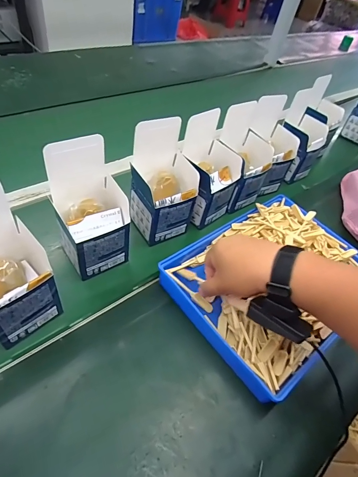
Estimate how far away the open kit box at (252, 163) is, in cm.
57.7
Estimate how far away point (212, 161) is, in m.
0.489
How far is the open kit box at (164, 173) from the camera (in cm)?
48.8
